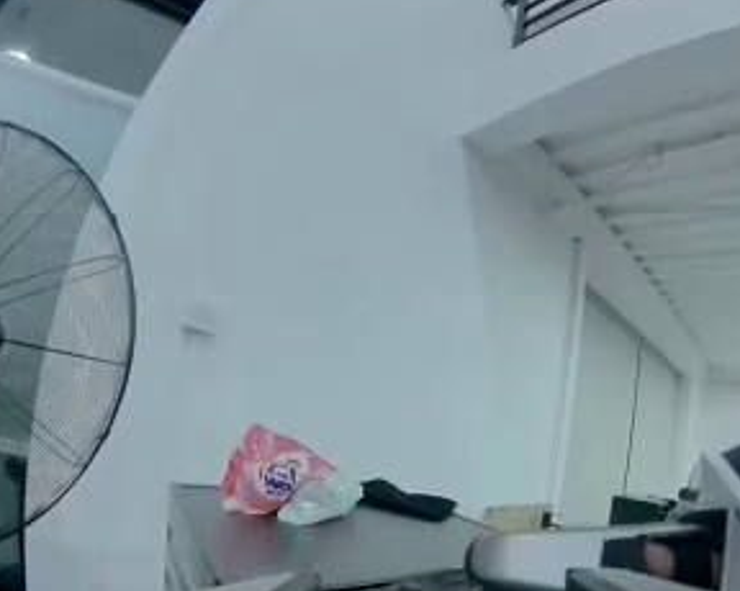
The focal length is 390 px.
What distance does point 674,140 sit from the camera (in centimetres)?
164.6

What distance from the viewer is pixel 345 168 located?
1.452 meters

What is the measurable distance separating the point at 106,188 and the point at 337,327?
80.8 cm

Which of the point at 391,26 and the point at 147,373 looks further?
the point at 391,26

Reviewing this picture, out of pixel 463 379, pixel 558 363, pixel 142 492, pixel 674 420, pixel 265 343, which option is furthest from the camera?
pixel 674 420

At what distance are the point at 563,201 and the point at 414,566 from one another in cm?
230.8

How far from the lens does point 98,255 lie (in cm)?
71.5

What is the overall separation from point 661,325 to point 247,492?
434.6 cm

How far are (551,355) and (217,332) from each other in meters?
1.815

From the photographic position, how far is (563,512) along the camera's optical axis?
88.64 inches

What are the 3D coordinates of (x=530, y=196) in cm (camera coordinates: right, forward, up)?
(91.5, 216.1, 60.9)

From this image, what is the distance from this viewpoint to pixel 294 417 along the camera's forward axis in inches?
47.35

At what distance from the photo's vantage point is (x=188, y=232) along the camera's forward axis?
1124mm

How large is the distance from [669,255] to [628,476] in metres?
2.214

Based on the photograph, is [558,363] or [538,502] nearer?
[538,502]

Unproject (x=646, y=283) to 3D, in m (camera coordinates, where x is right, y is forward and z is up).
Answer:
(2.520, 3.055, 0.205)

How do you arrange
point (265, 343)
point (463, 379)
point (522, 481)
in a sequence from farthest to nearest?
point (522, 481) → point (463, 379) → point (265, 343)

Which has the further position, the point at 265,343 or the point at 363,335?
the point at 363,335

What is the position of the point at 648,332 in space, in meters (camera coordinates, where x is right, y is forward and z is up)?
(2.935, 3.449, -0.293)

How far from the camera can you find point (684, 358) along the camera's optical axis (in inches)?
155.75

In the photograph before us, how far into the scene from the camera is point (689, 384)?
4.085 m

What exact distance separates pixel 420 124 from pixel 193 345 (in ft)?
4.228

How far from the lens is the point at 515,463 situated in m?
1.787
